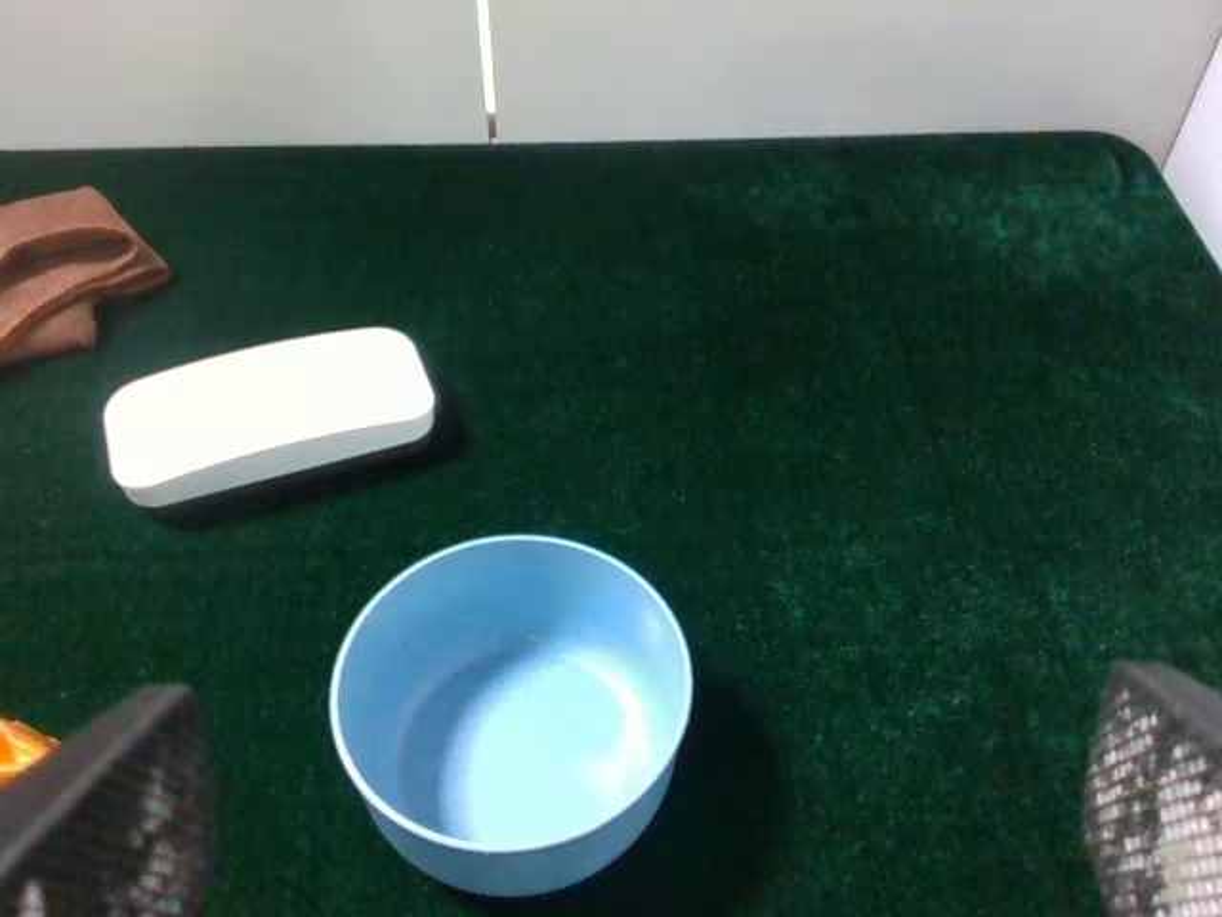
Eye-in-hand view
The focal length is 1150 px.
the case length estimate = 134mm
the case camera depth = 482mm
